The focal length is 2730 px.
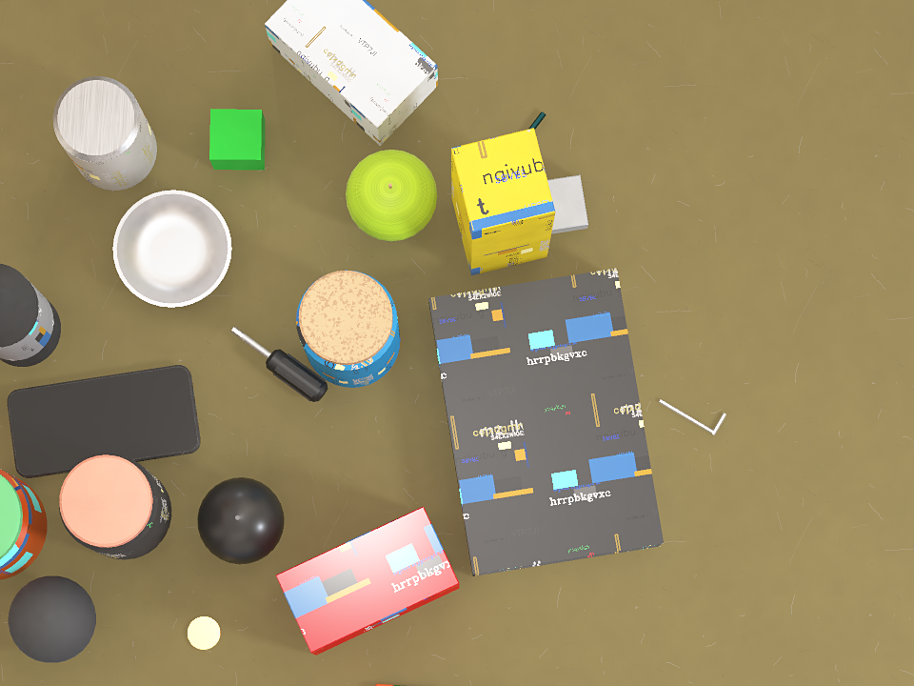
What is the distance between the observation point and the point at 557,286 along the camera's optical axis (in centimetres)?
212.7

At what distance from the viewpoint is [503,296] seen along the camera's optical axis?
212.6cm

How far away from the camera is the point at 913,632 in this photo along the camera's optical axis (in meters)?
2.122

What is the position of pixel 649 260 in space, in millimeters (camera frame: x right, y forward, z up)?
(153, 2162, 65)

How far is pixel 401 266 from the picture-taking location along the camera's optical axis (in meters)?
2.161

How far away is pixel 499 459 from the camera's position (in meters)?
2.109

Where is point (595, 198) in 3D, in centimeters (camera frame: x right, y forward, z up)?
(11.0, 216.8, 11.5)

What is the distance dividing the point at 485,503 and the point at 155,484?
256 mm

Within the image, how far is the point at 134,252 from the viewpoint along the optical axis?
2.156 metres

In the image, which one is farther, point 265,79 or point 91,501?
point 265,79

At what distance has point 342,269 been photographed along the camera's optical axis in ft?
7.090

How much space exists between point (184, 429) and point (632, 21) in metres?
0.484

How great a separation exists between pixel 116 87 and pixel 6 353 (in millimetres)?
218

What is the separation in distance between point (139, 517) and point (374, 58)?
1.318 feet

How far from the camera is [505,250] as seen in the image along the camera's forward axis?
2.078 metres

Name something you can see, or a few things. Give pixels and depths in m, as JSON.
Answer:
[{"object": "jar", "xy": [115, 507], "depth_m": 2.009}, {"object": "ball", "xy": [51, 619], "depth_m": 2.058}]

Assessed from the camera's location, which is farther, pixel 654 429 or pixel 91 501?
pixel 654 429
